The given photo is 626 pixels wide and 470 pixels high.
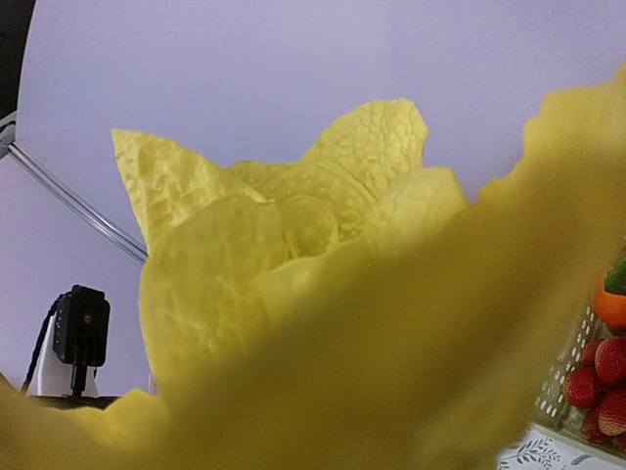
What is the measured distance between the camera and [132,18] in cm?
44.2

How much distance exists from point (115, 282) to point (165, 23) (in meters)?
0.60

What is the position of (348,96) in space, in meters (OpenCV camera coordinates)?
(0.054, -0.215, 0.493)

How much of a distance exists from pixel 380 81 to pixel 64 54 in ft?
2.09

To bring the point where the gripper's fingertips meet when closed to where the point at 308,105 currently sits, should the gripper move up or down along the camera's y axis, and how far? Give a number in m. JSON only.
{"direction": "up", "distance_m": 0.260}

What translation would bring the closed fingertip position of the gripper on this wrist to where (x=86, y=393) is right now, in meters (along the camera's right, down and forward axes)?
(-0.153, 0.054, 0.076)

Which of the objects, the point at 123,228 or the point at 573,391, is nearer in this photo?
the point at 573,391

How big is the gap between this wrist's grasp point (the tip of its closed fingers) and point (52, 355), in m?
0.19

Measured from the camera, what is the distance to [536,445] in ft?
0.77

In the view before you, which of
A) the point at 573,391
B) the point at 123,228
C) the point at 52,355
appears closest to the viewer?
the point at 52,355

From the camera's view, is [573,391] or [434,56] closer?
[573,391]

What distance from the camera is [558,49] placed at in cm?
36.4

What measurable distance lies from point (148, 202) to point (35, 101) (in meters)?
0.85

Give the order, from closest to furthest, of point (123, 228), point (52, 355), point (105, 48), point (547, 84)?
point (52, 355)
point (547, 84)
point (105, 48)
point (123, 228)

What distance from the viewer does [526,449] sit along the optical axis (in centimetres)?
23.8

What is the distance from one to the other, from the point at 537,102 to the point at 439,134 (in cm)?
18.0

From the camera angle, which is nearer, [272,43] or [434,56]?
[434,56]

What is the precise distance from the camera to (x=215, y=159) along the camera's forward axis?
1.996ft

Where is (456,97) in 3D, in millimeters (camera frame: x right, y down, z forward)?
(221, -211, 458)

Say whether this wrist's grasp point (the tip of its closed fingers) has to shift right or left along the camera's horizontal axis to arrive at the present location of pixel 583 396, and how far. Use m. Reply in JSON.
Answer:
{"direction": "right", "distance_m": 0.226}

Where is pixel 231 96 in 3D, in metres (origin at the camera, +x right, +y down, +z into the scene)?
(-0.141, -0.233, 0.524)

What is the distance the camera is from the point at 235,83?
0.51m

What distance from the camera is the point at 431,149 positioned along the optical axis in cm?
52.0

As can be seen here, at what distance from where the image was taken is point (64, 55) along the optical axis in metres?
0.49

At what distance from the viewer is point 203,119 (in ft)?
1.83

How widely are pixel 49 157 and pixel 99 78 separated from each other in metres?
0.32
